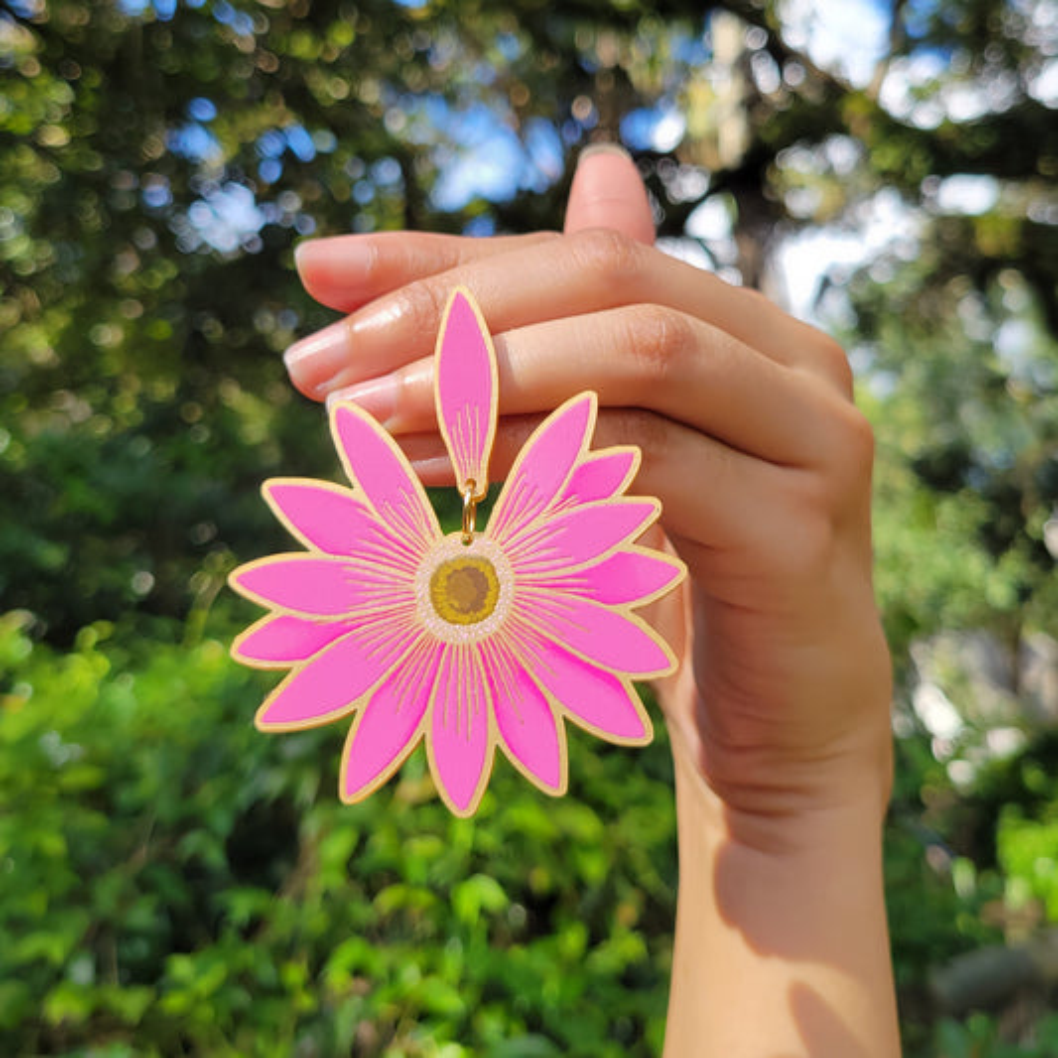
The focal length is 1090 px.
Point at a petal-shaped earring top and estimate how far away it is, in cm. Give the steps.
Position in the image: (467, 392)
Opposite edges: (461, 288), (473, 497)
Size in the image = sqrt((473 - 461)^2 + (497 - 288)^2) = 209 px
Actual size ≈ 3.8 cm
Distance from the camera = focal length * actual size / size in the image = 1090 * 3.8 / 209 = 19.8 cm
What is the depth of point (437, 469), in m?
0.207
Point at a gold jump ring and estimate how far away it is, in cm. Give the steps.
Position in the image: (469, 511)
Opposite edges: (467, 544), (471, 479)
Size in the image = sqrt((471 - 467)^2 + (544 - 479)^2) = 65 px
Actual size ≈ 1.2 cm
Distance from the camera = focal length * actual size / size in the image = 1090 * 1.2 / 65 = 20.1 cm
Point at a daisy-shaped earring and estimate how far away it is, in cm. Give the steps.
Position in the image: (461, 592)
Opposite edges: (259, 727), (636, 449)
Size in the image = sqrt((636 - 259)^2 + (727 - 449)^2) = 468 px
Actual size ≈ 8.5 cm
Distance from the camera = focal length * actual size / size in the image = 1090 * 8.5 / 468 = 19.8 cm
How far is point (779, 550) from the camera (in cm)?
22.3
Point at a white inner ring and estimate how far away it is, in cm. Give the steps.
Position in the image: (447, 554)
Opposite edges: (453, 642), (475, 536)
Size in the image = sqrt((475 - 453)^2 + (642 - 536)^2) = 108 px
Actual size ≈ 2.0 cm
Distance from the camera = focal length * actual size / size in the image = 1090 * 2.0 / 108 = 20.2 cm
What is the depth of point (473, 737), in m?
0.201
